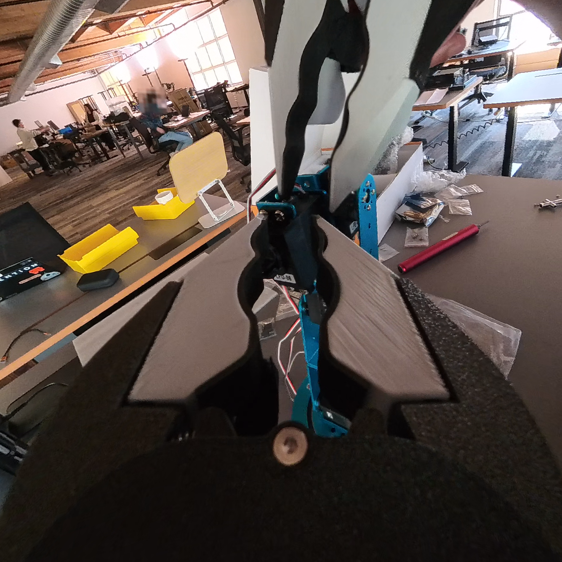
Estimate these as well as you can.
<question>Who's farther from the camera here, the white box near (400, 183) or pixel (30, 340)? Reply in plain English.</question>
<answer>Pixel (30, 340) is further away.</answer>
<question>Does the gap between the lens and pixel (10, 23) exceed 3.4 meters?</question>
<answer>Yes.</answer>
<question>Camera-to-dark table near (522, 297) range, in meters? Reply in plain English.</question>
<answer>0.405 meters.</answer>
